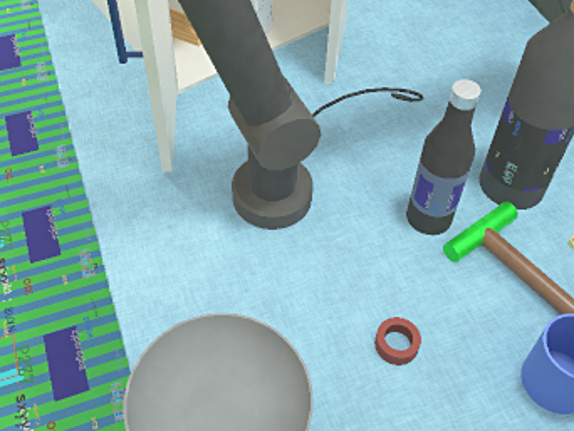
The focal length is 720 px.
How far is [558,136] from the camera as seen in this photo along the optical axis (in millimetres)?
854

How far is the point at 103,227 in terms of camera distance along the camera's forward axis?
0.934 m

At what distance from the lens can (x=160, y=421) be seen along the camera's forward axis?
2.547 ft

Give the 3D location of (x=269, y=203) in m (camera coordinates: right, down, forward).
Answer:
(-0.023, -0.016, 0.920)

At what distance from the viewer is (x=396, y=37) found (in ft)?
3.853

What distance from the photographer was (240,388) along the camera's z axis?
2.650 ft

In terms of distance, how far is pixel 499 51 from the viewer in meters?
1.160

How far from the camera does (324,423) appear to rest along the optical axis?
792 mm

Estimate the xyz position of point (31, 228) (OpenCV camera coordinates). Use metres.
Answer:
(-0.606, 0.031, 1.700)

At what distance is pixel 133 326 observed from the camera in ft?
2.796
